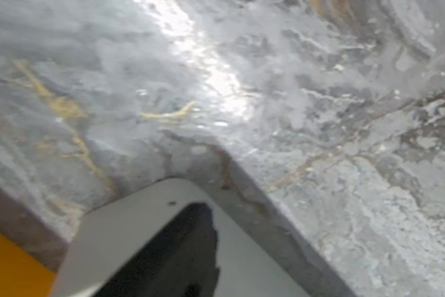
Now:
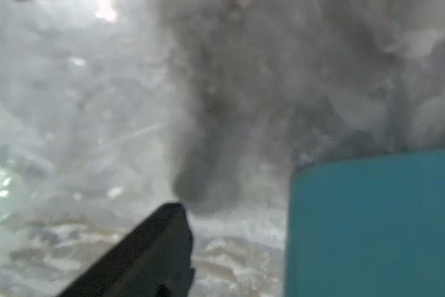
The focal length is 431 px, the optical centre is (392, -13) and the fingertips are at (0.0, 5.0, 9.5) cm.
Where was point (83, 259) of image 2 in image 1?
[438, 134]
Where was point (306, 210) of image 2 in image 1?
out of view
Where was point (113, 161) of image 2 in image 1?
out of view
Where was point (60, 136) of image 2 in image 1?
[442, 24]
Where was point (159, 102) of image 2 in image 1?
out of view
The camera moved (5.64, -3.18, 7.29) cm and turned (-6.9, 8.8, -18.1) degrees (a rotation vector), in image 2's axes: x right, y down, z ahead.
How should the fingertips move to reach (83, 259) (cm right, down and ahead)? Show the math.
Same point in image 1: (438, 134)
Lens distortion: small
Corrected for the turn = (438, 134) rotated by (6.9, -8.8, 18.1) degrees = (334, 76)
Parallax in x = 334 - 83 = 251 px
Pixels from centre = 334 - 392 = -58 px
Depth = (focal length * move right - pixels from centre * move ahead) / parallax = (431 * 5.64 - (-58) * 7.29) / 251 = (2430.84 - (-422.82)) / 251 = 2853.66 / 251 = 11.4 cm
Right of the camera: about -8.2 cm
Down from the camera: about 6.8 cm
From the fingertips = (right, down, depth) - fingertips = (-8.2, 6.8, 11.4) - (0.0, 5.0, 9.5) = (-8.2, 1.8, 1.9) cm
Between the fingers? no
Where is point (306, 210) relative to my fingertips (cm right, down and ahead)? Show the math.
Same point in image 1: out of view, so can't triangulate
Depth by eye: about 8.4 cm
Right of the camera: about -1.7 cm
Down from the camera: about 4.1 cm
From the fingertips = (right, down, depth) - fingertips = (-1.7, 4.1, 8.4) - (0.0, 5.0, 9.5) = (-1.7, -0.9, -1.1) cm
Between the fingers? maybe
